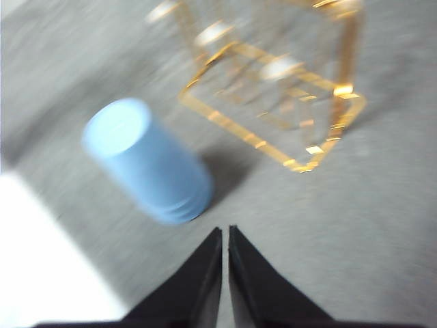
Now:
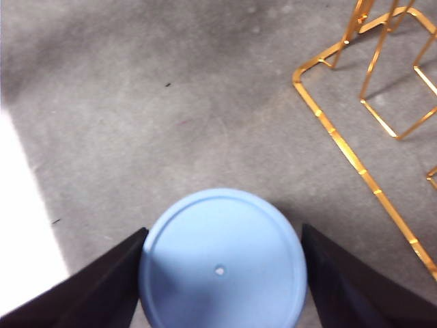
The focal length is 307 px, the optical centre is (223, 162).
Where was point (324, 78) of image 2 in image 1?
[198, 88]
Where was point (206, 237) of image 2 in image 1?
[114, 115]
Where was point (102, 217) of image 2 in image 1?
[86, 205]
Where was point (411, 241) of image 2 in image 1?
[262, 147]
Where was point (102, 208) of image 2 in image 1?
[85, 200]
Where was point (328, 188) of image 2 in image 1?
[213, 139]
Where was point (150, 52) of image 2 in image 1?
[97, 110]
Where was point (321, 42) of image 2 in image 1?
[191, 74]
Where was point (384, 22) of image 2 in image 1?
[220, 54]
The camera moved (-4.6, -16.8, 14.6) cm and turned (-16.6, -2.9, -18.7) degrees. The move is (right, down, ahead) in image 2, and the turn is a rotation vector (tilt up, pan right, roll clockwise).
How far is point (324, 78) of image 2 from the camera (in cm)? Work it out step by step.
Match in image 1: (198, 88)
Lens distortion: small
Without the rotation = (198, 88) rotated by (16.6, 2.9, 18.7) degrees = (255, -17)
Disparity in y = -17 - 78 = -95 px
Pixels from centre = -17 - 162 = -179 px
Depth = (focal length * move down - pixels from centre * move ahead) / disparity = (307 * (-16.8) - (-179) * 14.6) / (-95) = (-5157.6 - (-2613.4)) / (-95) = -2544.2 / (-95) = 26.8 cm
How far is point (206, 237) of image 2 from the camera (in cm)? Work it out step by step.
Match in image 1: (114, 115)
Lens distortion: small
Without the rotation = (114, 115) rotated by (16.6, 2.9, 18.7) degrees = (158, -15)
Disparity in y = -15 - 237 = -252 px
Pixels from centre = -15 - 162 = -177 px
Depth = (focal length * move down - pixels from centre * move ahead) / disparity = (307 * (-16.8) - (-177) * 14.6) / (-252) = (-5157.6 - (-2584.2)) / (-252) = -2573.4 / (-252) = 10.2 cm
